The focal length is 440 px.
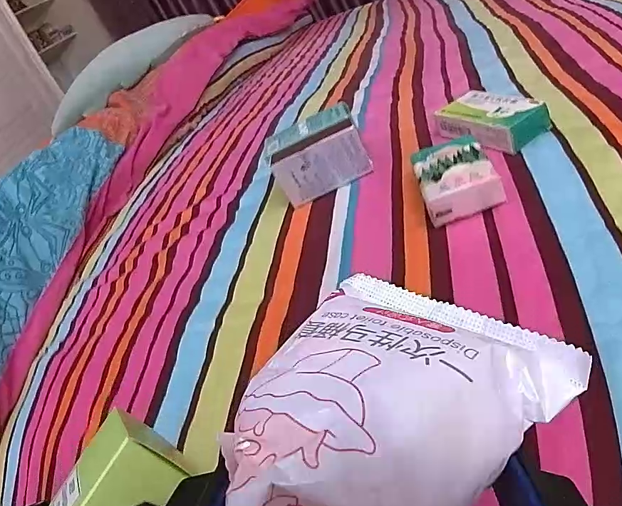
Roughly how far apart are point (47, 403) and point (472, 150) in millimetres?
452

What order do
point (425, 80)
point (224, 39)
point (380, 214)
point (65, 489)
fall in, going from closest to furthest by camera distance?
1. point (65, 489)
2. point (380, 214)
3. point (425, 80)
4. point (224, 39)

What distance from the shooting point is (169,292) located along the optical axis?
390 millimetres

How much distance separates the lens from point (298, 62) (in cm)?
89.6

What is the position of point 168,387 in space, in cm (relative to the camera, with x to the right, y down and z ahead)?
(-10.4, 9.2, 29.0)

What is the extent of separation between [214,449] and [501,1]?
2.956 feet

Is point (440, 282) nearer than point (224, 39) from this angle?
Yes

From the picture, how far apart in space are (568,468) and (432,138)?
0.980 feet

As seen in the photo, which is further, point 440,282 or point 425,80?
point 425,80

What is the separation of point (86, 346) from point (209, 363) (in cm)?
20.7

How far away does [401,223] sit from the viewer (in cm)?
29.8

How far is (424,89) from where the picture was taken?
46.5cm

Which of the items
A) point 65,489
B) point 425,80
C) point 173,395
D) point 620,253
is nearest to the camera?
point 65,489

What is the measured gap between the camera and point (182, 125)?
2.702ft

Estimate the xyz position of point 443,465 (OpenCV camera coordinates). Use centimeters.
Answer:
(2.6, 4.3, 7.9)

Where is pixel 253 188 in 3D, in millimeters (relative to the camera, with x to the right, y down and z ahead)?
(-63, -70, 467)

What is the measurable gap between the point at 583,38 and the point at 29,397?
2.605 ft

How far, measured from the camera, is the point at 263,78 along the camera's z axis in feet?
3.07

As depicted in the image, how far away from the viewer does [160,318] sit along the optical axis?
361 mm

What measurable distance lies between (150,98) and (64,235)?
14.21 inches

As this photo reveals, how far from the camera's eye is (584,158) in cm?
26.1

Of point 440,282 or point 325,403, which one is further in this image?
point 440,282

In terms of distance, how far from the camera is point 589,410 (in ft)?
0.48
